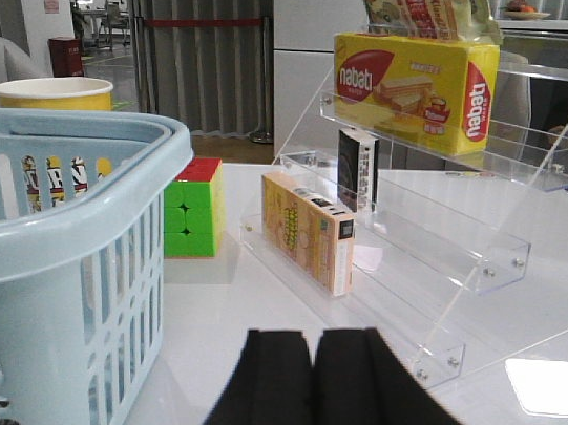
What length does the small dark box located at (358,170) have, in meters? Number only.
0.080
At what distance from the camera does the orange box located at (307,230) appear, in meters? Number only.
0.518
Quick one: the coloured cube or the yellow nabati box located at (417,83), which is farther out from the camera?
coloured cube
Measure the straight-line distance from the orange box located at (307,230) to the small dark box located at (358,170). (Unit: meters) Number only.
0.079
